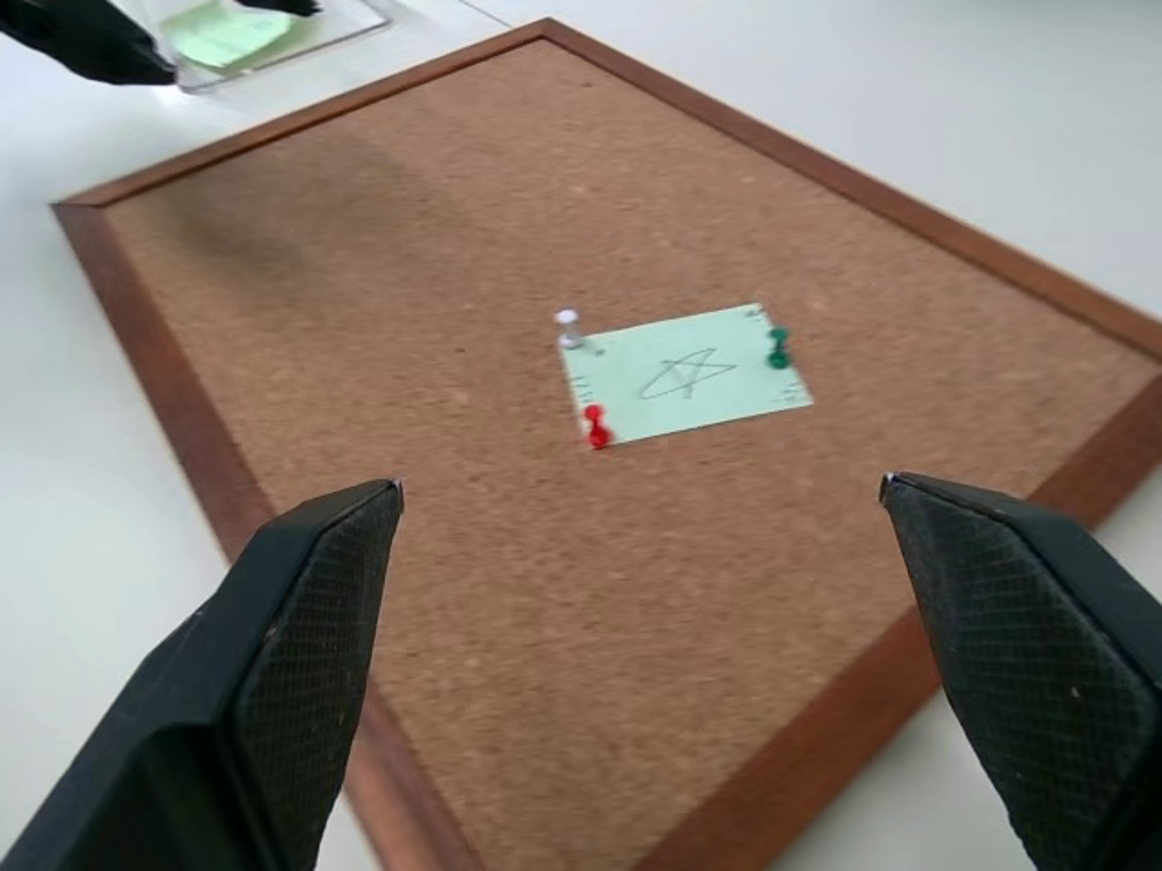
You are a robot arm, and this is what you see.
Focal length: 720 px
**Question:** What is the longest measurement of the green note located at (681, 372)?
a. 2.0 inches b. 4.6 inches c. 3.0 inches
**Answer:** c.

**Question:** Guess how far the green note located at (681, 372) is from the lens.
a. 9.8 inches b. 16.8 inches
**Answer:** a.

